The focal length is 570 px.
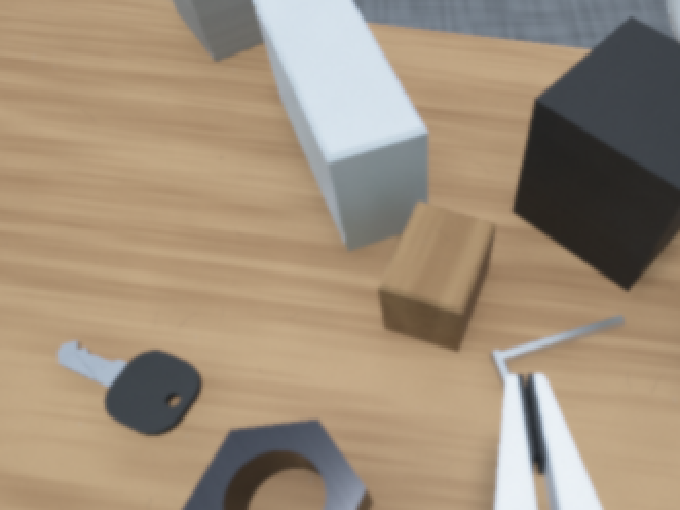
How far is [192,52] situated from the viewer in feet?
0.88

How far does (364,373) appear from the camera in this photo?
174 mm

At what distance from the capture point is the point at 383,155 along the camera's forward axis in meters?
0.17

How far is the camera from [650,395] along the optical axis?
0.16 metres

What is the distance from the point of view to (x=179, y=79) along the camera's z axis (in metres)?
0.26

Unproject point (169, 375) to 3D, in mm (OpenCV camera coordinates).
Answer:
(-50, 37, 180)

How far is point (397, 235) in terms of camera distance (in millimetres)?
202

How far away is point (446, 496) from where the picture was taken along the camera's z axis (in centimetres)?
14.9

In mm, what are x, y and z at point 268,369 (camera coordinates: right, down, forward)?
(-21, 36, 180)

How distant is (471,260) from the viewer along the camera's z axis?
160 mm
